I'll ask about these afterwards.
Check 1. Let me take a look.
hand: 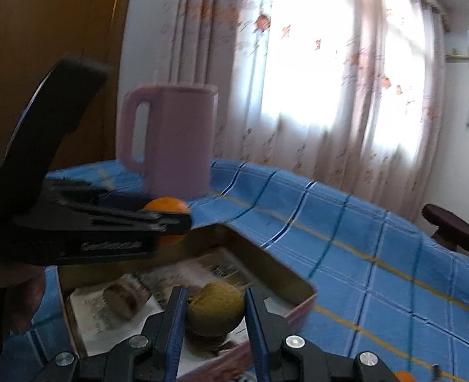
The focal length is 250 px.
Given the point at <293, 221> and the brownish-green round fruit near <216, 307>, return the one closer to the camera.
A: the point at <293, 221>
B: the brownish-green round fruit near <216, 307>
B: the brownish-green round fruit near <216, 307>
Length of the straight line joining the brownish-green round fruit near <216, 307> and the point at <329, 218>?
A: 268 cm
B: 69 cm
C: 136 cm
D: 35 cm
D: 35 cm
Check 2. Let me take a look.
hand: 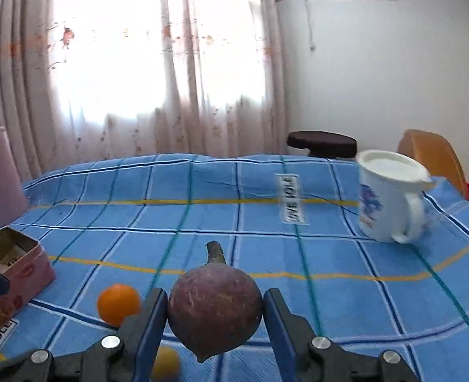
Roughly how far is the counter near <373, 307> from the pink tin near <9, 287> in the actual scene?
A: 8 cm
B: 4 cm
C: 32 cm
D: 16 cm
C: 32 cm
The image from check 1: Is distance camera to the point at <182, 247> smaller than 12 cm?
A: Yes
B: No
B: No
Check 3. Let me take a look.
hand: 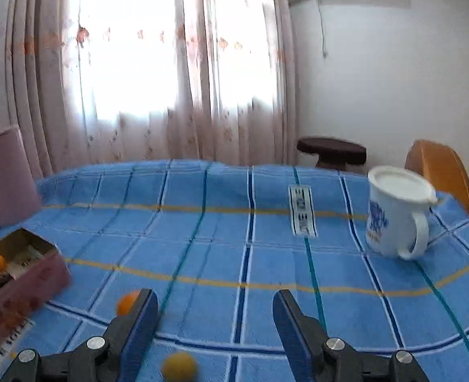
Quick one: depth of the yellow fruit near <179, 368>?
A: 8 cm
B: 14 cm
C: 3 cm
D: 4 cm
B: 14 cm
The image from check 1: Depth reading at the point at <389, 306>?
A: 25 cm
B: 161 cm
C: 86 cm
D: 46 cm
A: 25 cm
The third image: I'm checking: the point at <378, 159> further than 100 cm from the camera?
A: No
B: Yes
B: Yes
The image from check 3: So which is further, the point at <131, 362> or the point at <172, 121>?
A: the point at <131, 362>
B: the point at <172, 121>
B: the point at <172, 121>
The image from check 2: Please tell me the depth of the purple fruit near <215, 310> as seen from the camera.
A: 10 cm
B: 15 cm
A: 10 cm
